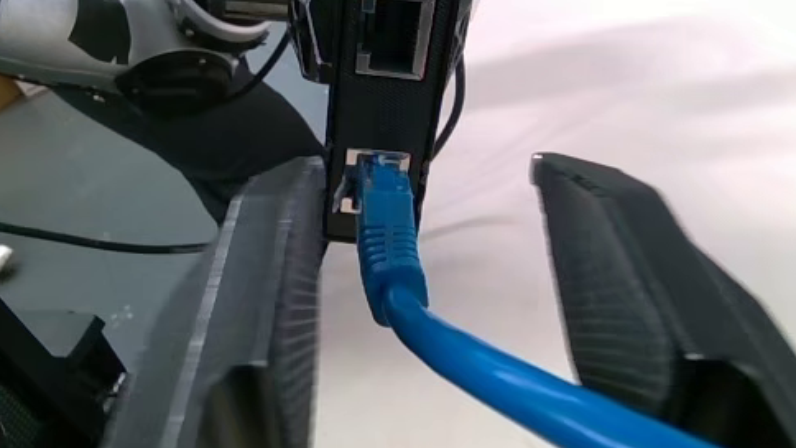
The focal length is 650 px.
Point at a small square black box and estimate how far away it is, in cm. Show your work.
Position in the image: (388, 48)
Opposite edges: (337, 47), (455, 56)
Size in pixels = √((455 − 337)² + (56 − 47)²) = 118 px
True size ≈ 2.3 cm
Depth = focal length × true size ÷ size in pixels = 650 × 2.3 ÷ 118 = 12.7 cm
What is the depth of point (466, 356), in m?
0.071
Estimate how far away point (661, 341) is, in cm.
6.3
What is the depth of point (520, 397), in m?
0.062
